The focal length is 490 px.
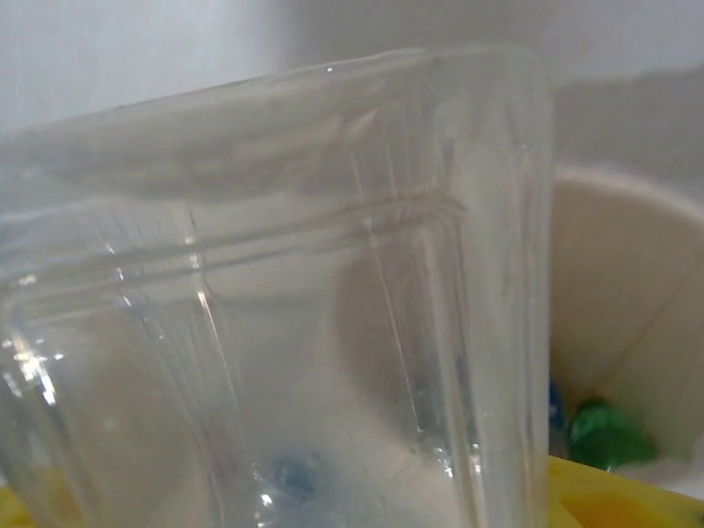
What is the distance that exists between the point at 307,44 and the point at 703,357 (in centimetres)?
43.0

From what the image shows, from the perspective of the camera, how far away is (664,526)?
0.200ft

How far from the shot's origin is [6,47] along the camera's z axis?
1.788 ft

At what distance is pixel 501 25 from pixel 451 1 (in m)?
0.051

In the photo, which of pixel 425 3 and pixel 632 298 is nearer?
pixel 632 298

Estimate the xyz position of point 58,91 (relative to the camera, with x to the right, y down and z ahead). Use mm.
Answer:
(-351, -206, 573)

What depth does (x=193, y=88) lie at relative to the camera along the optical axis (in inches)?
21.24

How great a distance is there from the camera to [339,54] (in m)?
0.487

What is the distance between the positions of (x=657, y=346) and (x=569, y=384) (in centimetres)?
13.6

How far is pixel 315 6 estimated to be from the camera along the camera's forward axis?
0.461 meters

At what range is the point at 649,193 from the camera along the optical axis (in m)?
0.343

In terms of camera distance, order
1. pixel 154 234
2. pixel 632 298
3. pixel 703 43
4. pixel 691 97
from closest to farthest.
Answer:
pixel 154 234, pixel 632 298, pixel 703 43, pixel 691 97

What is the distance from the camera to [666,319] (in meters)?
0.370

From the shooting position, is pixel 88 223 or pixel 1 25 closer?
pixel 88 223

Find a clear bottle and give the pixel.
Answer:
[257, 347]

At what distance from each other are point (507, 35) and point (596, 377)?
0.337m

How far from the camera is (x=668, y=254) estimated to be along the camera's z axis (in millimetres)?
349

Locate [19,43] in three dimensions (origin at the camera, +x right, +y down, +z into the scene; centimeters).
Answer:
(-37.3, -24.7, 53.8)
